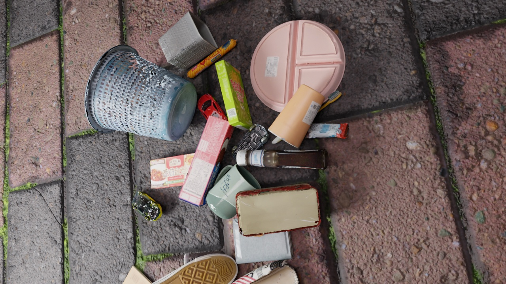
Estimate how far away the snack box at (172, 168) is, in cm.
91.7
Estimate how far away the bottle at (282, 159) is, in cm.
78.8
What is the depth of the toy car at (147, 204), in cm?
93.3
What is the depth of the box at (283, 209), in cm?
74.2
